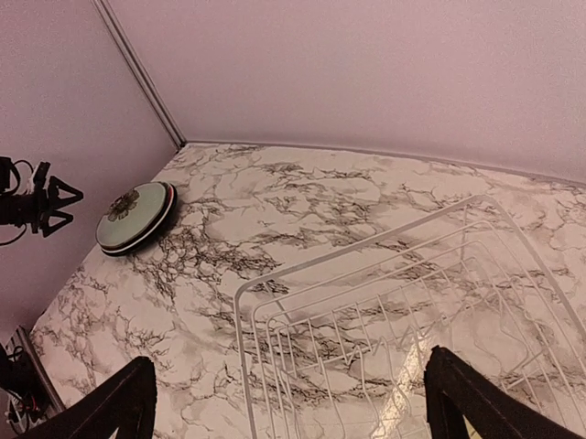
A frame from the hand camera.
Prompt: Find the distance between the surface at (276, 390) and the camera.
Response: About 34.7 centimetres.

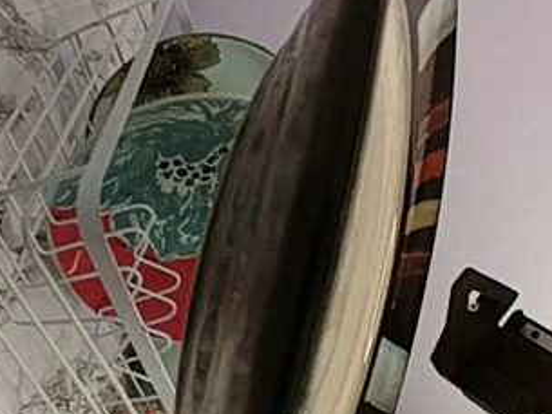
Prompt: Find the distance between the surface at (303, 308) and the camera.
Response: About 6.4 centimetres.

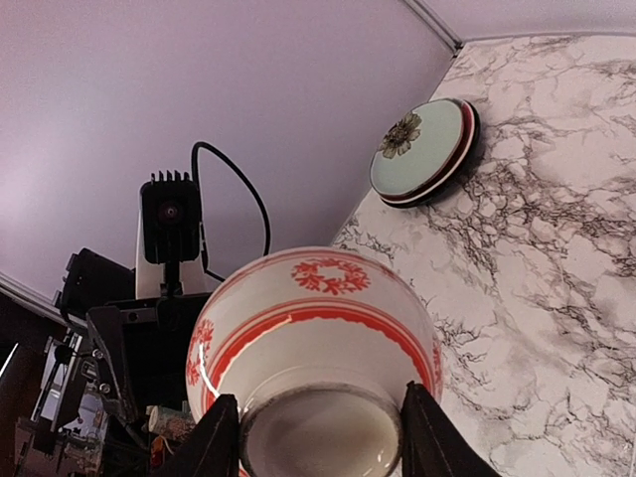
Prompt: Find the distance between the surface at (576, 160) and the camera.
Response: About 31.2 centimetres.

